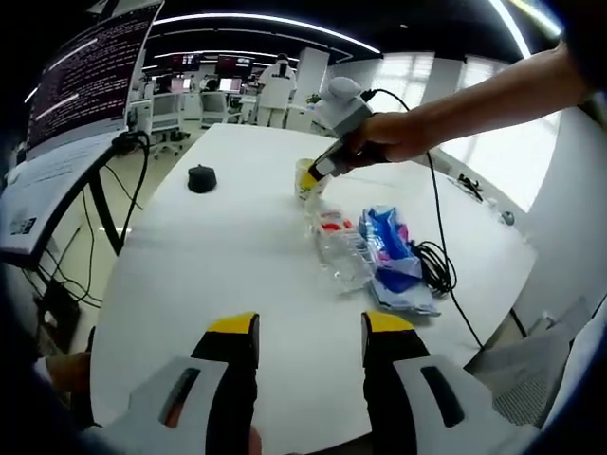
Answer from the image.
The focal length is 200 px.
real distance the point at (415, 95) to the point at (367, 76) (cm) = 208.0
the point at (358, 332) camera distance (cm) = 20.9
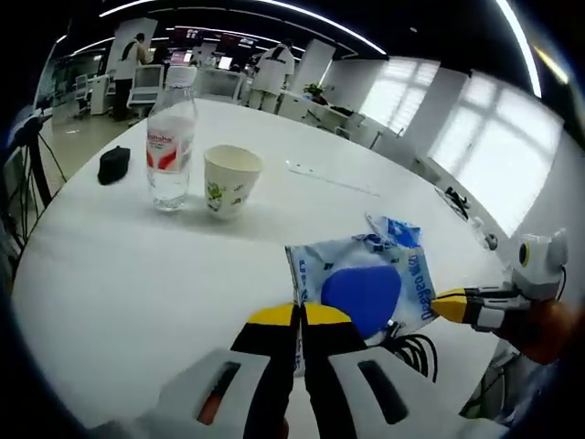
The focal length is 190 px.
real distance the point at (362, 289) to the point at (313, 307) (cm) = 8.7
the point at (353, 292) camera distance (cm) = 16.1
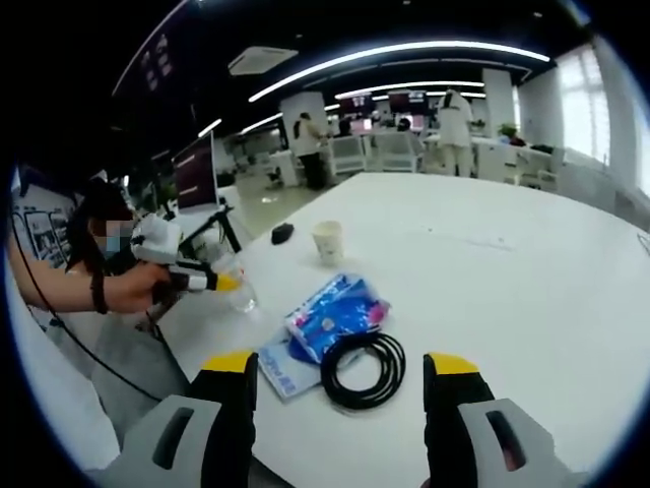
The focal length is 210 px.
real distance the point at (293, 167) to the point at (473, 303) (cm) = 416.2
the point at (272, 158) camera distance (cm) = 408.3
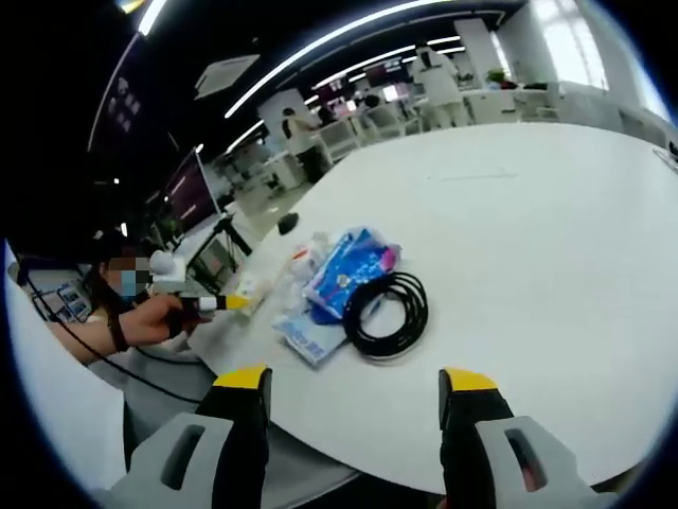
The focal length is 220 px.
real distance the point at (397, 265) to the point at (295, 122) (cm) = 338.0
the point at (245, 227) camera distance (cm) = 192.2
